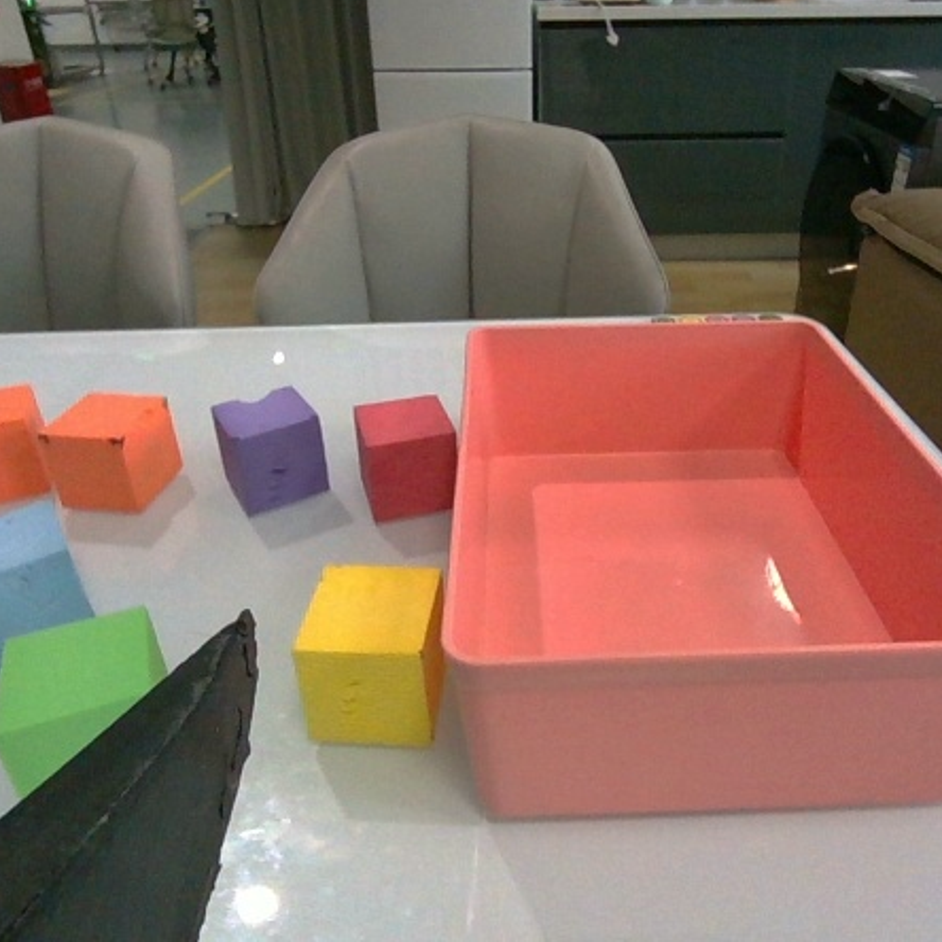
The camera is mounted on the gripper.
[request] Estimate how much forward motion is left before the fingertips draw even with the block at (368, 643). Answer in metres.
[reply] 0.21 metres.
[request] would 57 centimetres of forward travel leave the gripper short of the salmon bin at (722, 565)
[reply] No.
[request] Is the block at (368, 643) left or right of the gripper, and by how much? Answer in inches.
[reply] 3 inches left.
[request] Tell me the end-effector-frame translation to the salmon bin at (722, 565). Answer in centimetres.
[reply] 13 centimetres right, 26 centimetres down, 34 centimetres forward.
